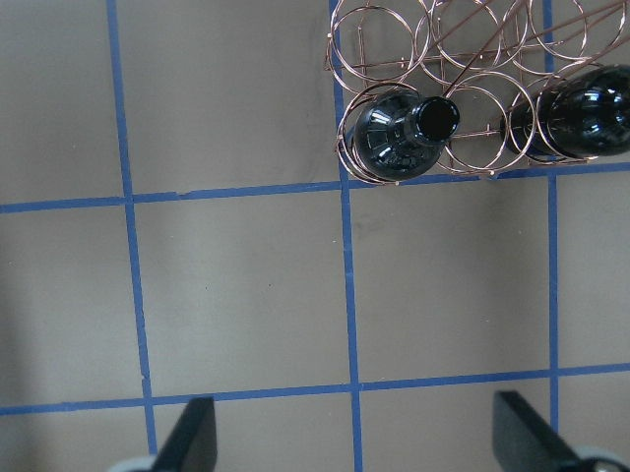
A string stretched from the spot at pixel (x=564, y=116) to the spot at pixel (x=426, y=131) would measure 0.19 m.
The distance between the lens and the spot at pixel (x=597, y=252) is 0.53 m.
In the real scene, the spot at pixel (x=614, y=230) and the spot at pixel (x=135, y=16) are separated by 0.59 m, point to point.
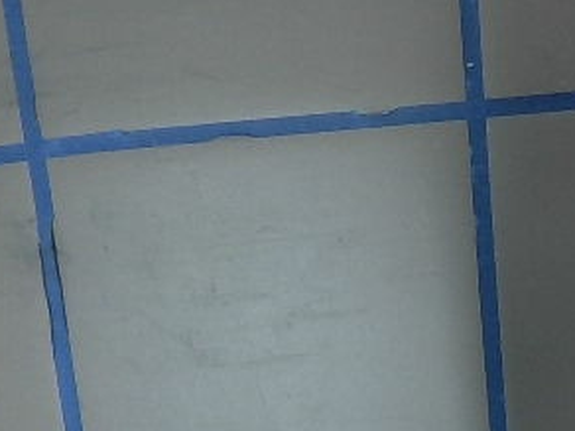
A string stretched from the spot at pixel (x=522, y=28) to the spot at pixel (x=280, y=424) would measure 0.26 m.
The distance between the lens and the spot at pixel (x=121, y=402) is 0.53 m.
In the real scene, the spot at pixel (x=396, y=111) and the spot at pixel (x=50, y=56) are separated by 0.19 m, point to point.
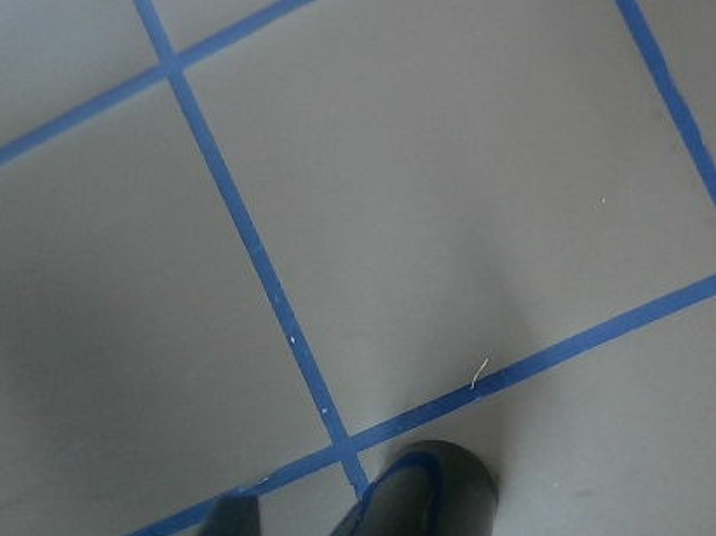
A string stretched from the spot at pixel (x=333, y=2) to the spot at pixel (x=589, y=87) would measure 0.15 m.
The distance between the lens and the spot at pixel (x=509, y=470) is 0.44 m.
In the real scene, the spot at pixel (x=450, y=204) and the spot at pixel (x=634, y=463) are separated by 0.17 m, point to point.
